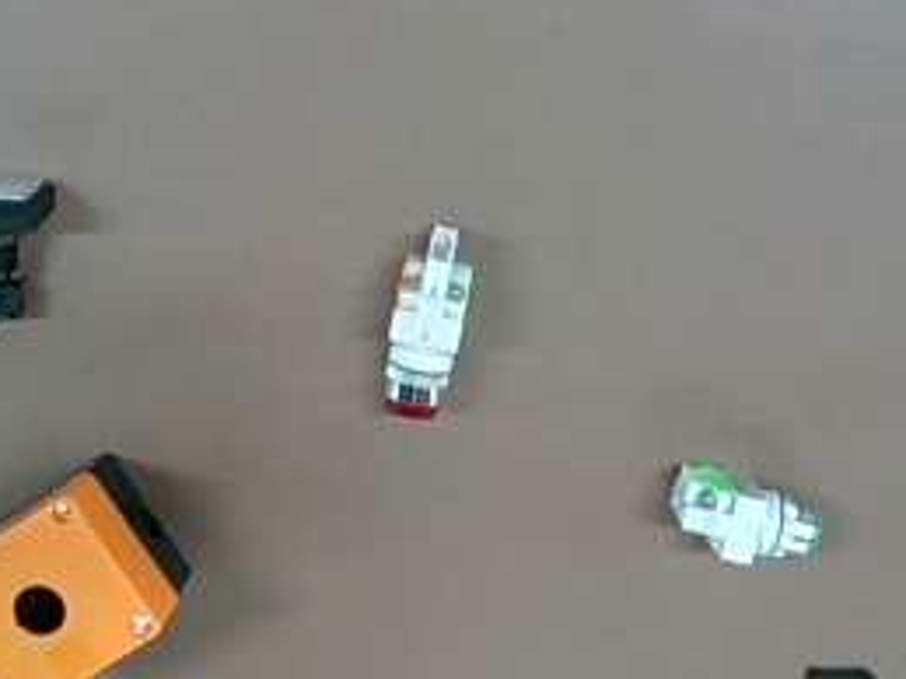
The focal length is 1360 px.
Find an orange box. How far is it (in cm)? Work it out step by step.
Pixel: (61, 589)
Endpoints: (13, 520), (110, 666)
Apparent span = √((110 − 13)² + (666 − 520)²) = 175 px
Actual span ≈ 7.3 cm
Distance = focal length × actual span ÷ apparent span = 1360 × 7.3 ÷ 175 = 56.7 cm
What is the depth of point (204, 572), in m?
0.626
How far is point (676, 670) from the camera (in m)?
0.634
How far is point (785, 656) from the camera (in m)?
0.633
